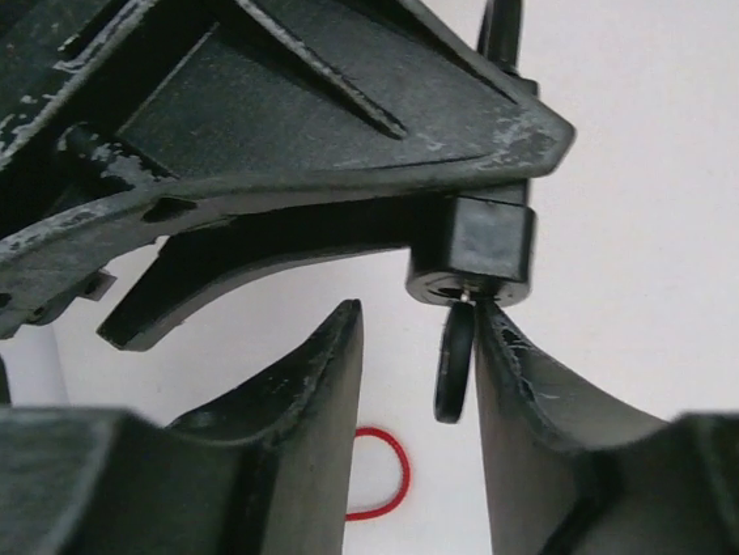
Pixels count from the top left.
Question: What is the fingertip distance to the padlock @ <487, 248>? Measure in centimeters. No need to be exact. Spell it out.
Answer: Four centimetres.

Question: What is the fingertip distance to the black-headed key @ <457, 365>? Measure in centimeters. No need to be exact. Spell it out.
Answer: Two centimetres.

